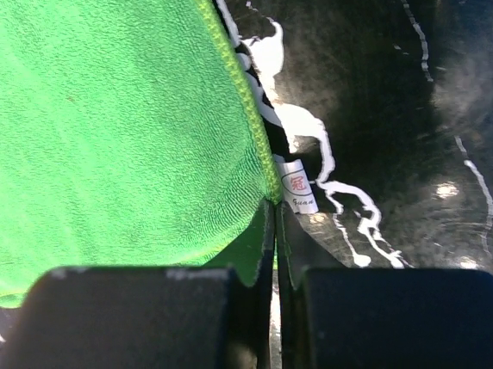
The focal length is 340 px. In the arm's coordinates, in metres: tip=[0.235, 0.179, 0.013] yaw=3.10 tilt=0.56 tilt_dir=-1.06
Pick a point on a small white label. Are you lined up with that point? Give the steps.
Small white label: pixel (297, 192)
Going straight down, the gripper lands at: (276, 208)
Offset right in the picture ~ 0.009 m
Offset up in the picture ~ 0.008 m
Picture right, in the arm's axes = (cos(yaw), sin(yaw)) = (cos(3.10), sin(3.10)) = (-0.999, 0.042)
Picture up, in the arm's axes = (-sin(yaw), cos(yaw)) = (-0.042, -0.999)
Move = offset right * picture right + offset up * picture up = 0.009 * (-0.999, 0.042) + 0.008 * (-0.042, -0.999) = (-0.009, -0.008) m
New position = tip + move = (0.235, 0.179) + (-0.009, -0.008) = (0.226, 0.171) m
Distance to move = sqrt((-0.009)**2 + (-0.008)**2) = 0.012 m
Lined up (within 0.02 m)? 0.012 < 0.02, so yes
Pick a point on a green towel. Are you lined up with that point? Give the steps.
Green towel: pixel (136, 157)
Going straight down, the gripper lands at: (276, 208)
Offset right in the picture ~ -0.066 m
Offset up in the picture ~ 0.019 m
Picture right, in the arm's axes = (cos(yaw), sin(yaw)) = (cos(3.10), sin(3.10)) = (-0.999, 0.042)
Picture up, in the arm's axes = (-sin(yaw), cos(yaw)) = (-0.042, -0.999)
Move = offset right * picture right + offset up * picture up = -0.066 * (-0.999, 0.042) + 0.019 * (-0.042, -0.999) = (0.065, -0.022) m
New position = tip + move = (0.235, 0.179) + (0.065, -0.022) = (0.300, 0.157) m
Distance to move = sqrt(0.065**2 + (-0.022)**2) = 0.069 m
Lined up (within 0.02 m)? 0.069 >= 0.02, so no
